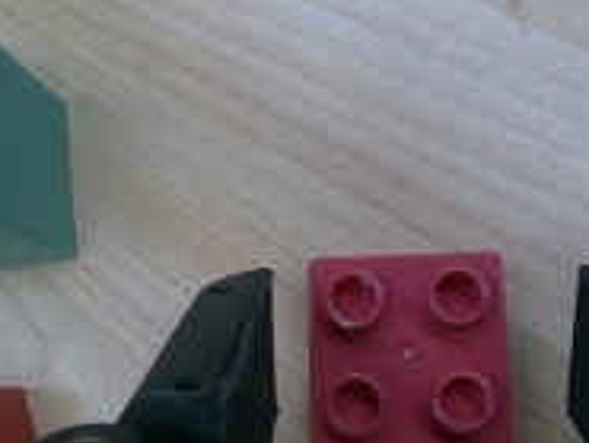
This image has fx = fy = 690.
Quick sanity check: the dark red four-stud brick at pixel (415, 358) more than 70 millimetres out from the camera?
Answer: Yep
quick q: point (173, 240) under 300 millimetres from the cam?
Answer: Yep
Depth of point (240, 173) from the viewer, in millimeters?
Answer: 130
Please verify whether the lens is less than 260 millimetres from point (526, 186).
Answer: Yep
